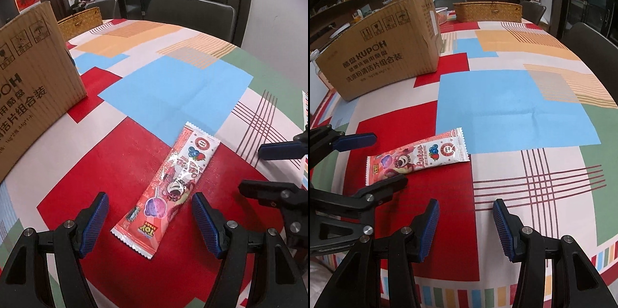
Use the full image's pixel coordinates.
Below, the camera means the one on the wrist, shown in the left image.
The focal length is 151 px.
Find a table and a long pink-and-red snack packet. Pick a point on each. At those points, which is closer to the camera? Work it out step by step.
Table: at (176, 92), depth ~ 18.3 cm
Long pink-and-red snack packet: at (172, 188), depth ~ 11.9 cm
Depths: 11.9 < 18.3
Closer to the camera: long pink-and-red snack packet
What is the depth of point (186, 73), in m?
0.203
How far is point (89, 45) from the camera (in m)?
0.296
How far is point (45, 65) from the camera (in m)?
0.111
